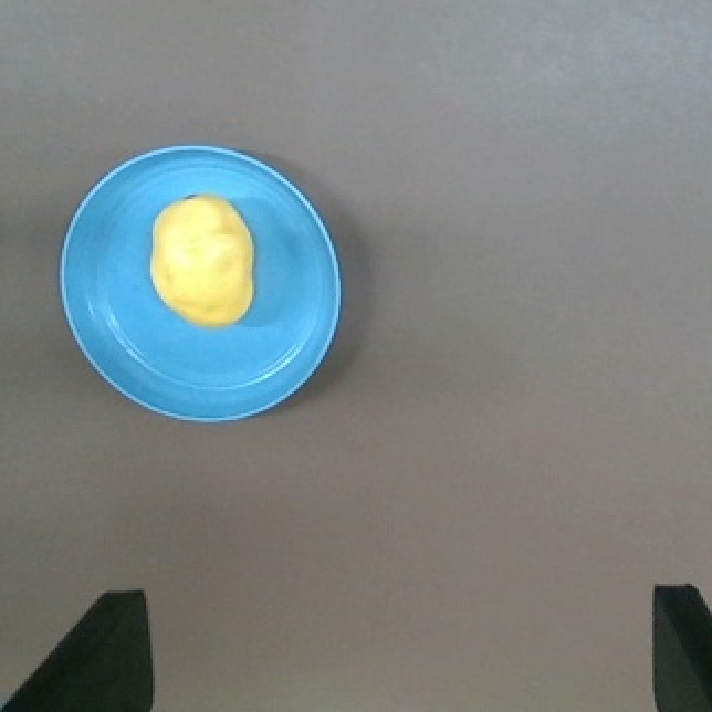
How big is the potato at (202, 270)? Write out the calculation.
True size ≈ 8.8 cm
Endpoints: (202, 195), (202, 326)
Size in pixels = 326 − 195 = 131 px
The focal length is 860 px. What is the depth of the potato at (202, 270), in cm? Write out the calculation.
Depth = focal length × true size / size in pixels = 860 × 8.8 / 131 = 57.8 cm
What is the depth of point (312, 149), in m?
0.60
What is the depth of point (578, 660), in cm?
66.6
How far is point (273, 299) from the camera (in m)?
0.61
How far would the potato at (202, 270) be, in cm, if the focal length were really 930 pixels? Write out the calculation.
Depth = focal length × true size / size in pixels = 930 × 8.8 / 131 = 62.5 cm
